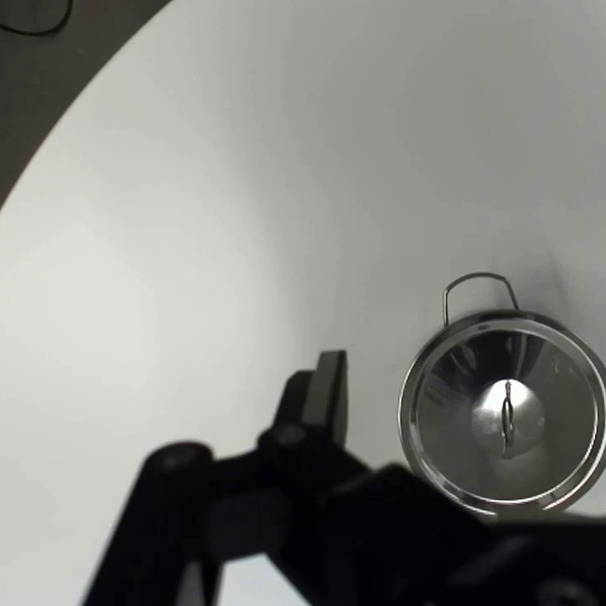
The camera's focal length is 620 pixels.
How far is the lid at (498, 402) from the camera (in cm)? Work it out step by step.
Physical size ≈ 10.1 cm
Edge pixels: (424, 348), (597, 475)
Size in the image = √((597 − 424)² + (475 − 348)²) = 215 px
Distance from the camera = focal length × physical size / size in the image = 620 × 10.1 / 215 = 29.1 cm
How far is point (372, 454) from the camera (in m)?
0.366
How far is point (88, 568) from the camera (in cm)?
38.6
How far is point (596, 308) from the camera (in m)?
0.355
